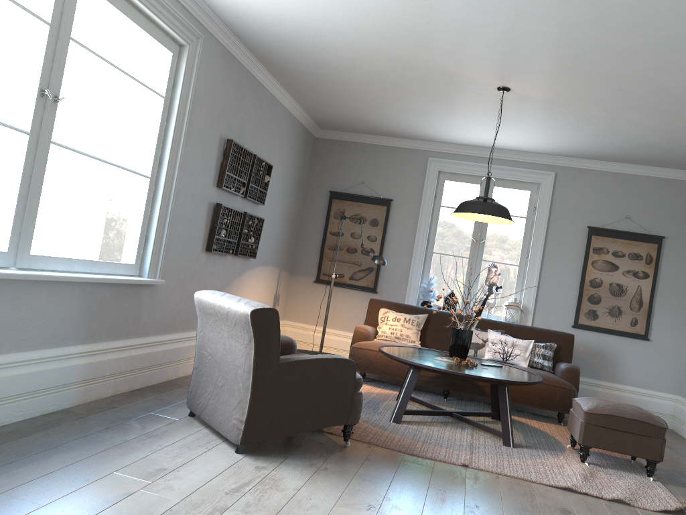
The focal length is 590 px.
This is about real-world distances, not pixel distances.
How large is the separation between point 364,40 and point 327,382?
8.17ft

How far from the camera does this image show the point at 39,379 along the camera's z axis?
3.18 metres

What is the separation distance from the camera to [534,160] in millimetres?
6768

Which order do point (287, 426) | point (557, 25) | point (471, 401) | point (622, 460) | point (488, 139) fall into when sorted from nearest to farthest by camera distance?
1. point (287, 426)
2. point (557, 25)
3. point (622, 460)
4. point (471, 401)
5. point (488, 139)

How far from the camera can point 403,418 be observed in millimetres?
4597

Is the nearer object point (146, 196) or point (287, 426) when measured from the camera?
point (287, 426)

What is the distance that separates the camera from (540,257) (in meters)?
6.66

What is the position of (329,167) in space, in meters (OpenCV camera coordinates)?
(-0.17, -1.05, 7.32)

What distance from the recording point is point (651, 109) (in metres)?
4.75

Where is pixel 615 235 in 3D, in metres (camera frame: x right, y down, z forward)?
(2.98, -0.20, 6.50)

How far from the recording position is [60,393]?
3.37 m

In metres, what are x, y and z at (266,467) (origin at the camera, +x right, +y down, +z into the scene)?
(-0.39, 1.08, 3.01)

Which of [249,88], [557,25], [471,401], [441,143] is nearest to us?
[557,25]

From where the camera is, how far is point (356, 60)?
4.78 metres

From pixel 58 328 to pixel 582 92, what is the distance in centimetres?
407

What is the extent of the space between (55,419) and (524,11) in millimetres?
3516

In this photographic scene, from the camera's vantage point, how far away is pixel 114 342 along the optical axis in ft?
12.7

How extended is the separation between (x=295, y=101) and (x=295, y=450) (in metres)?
3.96

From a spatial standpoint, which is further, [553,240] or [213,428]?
[553,240]

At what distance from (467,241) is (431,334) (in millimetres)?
1310

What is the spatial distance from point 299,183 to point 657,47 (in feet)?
13.8

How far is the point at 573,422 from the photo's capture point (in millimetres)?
4359

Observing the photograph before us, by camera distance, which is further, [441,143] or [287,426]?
[441,143]
